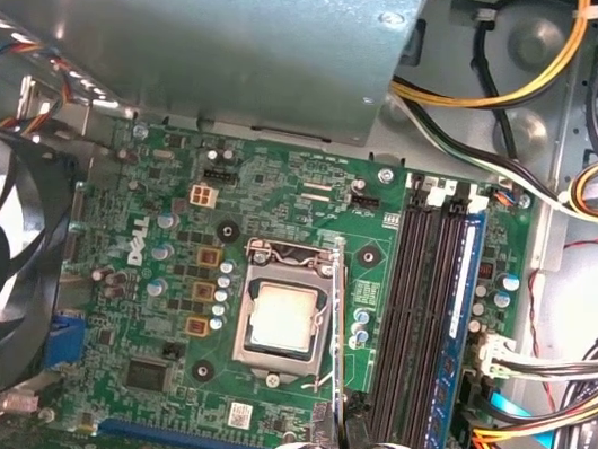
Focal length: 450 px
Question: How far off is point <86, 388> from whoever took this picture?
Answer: Its depth is about 24.1 centimetres.

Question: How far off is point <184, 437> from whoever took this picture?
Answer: Its depth is about 23.3 centimetres.

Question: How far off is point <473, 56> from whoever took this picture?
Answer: Its depth is about 25.1 centimetres.

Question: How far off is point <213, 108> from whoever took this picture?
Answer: Its depth is about 23.0 centimetres.

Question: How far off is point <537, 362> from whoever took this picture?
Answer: Its depth is about 19.2 centimetres.

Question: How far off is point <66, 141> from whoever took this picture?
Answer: Its depth is about 21.4 centimetres.

